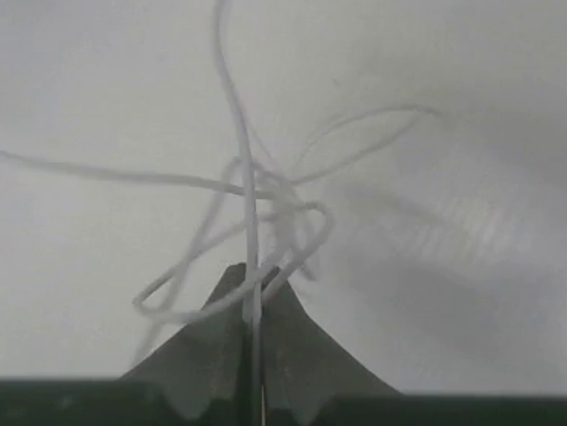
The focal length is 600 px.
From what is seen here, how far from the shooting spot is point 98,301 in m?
0.278

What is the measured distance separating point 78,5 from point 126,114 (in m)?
0.067

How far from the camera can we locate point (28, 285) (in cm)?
29.7

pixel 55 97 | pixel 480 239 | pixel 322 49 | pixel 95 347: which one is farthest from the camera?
pixel 55 97

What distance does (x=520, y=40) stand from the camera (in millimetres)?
212

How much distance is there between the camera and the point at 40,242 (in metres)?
0.296

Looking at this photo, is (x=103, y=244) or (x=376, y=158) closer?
(x=376, y=158)

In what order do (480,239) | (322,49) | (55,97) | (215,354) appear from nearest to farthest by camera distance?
(215,354), (480,239), (322,49), (55,97)

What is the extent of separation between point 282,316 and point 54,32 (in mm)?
253

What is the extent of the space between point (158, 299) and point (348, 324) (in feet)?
0.289

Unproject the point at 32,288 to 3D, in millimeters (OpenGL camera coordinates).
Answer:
(-127, -39, -296)

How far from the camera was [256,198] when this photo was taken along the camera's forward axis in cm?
24.7

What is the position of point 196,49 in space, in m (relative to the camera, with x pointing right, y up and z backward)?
(-0.039, 0.073, -0.266)

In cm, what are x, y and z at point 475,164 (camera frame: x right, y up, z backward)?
(6.8, 1.7, -21.5)

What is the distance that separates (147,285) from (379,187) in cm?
11.4

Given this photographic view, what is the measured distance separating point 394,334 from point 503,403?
0.193 metres

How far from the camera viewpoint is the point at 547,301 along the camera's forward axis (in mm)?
202

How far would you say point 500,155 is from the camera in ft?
0.695

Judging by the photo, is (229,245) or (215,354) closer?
(215,354)

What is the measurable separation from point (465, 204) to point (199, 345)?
146mm

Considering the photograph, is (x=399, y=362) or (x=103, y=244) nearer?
(x=399, y=362)

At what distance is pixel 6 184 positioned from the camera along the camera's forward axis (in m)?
0.309

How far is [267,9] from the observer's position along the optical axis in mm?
253
